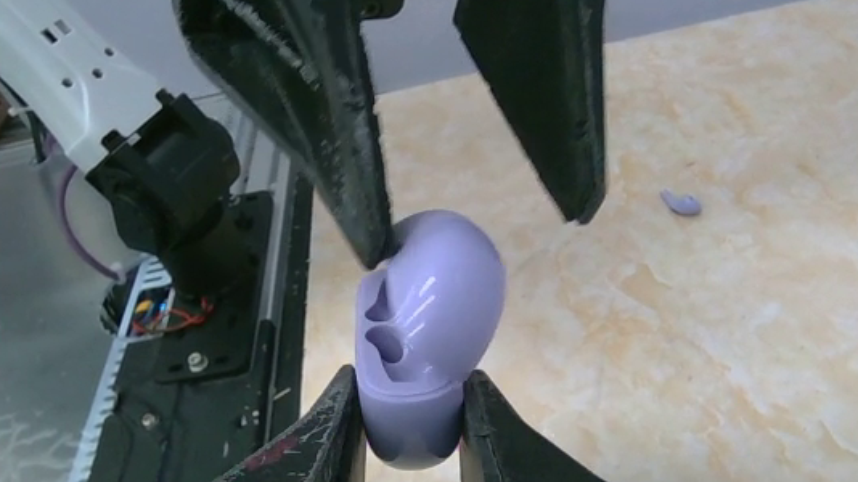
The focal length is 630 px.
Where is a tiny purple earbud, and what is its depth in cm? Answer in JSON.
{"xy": [429, 307], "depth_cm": 11.9}
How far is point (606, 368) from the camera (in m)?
0.394
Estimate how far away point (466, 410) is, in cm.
11.9
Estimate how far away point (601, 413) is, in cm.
37.5
